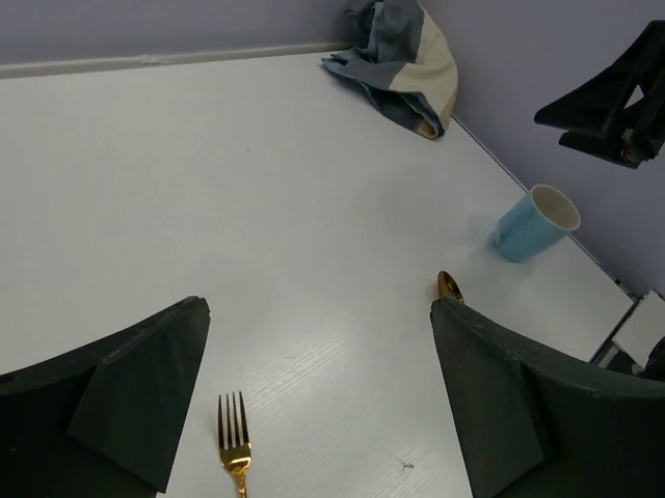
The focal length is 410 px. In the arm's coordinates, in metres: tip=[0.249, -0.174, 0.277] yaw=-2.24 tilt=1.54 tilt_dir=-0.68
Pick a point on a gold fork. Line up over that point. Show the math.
Gold fork: pixel (234, 453)
Going straight down, the gripper lands at: (230, 448)
Error right in the picture ≈ 0.005 m
Error up in the picture ≈ -0.004 m
Picture right, in the arm's axes = (cos(yaw), sin(yaw)) = (cos(-2.24), sin(-2.24)) = (-0.620, -0.784)
Picture up, in the arm's axes = (-sin(yaw), cos(yaw)) = (0.784, -0.620)
Move = error right × picture right + error up × picture up = 0.005 × (-0.620, -0.784) + (-0.004) × (0.784, -0.620) = (-0.006, -0.001) m
New position = tip + move = (0.249, -0.174) + (-0.006, -0.001) = (0.243, -0.175) m
Length of the move = √((-0.006)² + (-0.001)²) = 0.006 m
Already lined up (within 0.02 m)? 0.006 < 0.02, so yes
